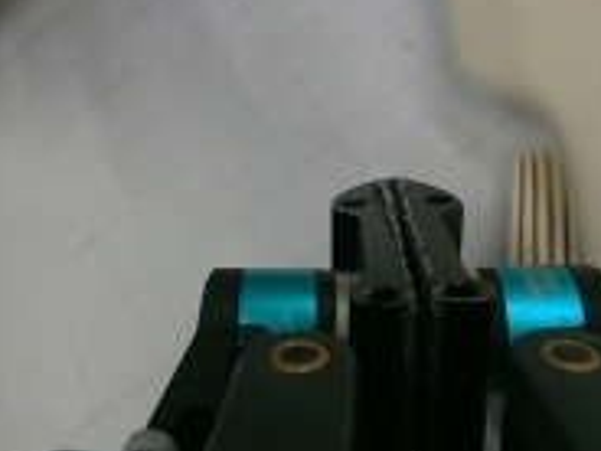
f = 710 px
distance from camera to the spot at <53, 181> (inches):
7
the spot at <471, 187> distance from viewpoint (inches):
5
estimated depth of the spot at <367, 171> (inches):
5
the spot at <563, 70> camera distance (inches):
5
the spot at <449, 168> camera range (inches):
5
